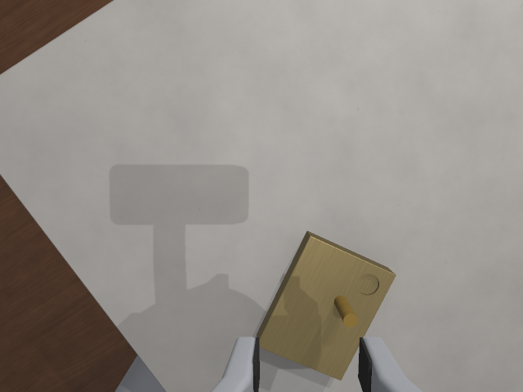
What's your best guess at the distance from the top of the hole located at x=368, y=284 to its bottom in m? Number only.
0.003
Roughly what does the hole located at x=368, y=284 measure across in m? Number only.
0.021
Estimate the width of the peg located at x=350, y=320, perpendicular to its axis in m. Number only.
0.012
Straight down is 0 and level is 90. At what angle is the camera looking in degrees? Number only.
7
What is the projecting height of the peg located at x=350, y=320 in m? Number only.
0.035
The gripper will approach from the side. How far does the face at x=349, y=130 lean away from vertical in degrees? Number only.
90
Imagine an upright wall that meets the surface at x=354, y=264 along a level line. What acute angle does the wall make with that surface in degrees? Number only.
90
